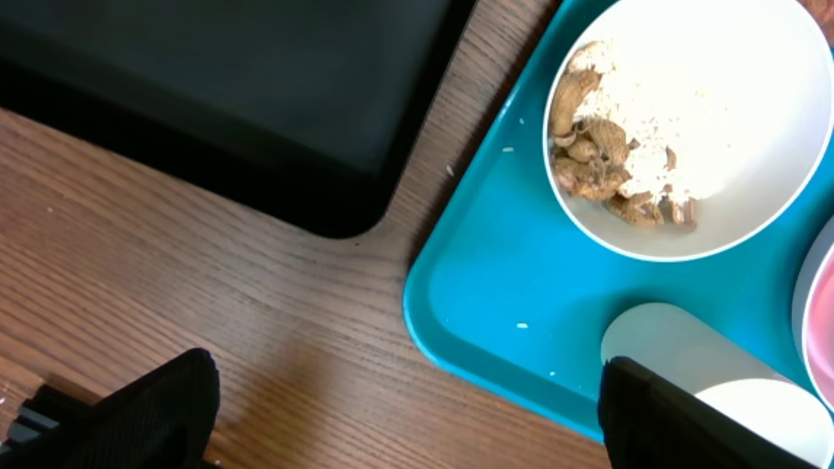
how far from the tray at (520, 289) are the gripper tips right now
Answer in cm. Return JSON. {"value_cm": 18.4}
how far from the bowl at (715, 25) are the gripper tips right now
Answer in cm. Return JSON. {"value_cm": 20.2}
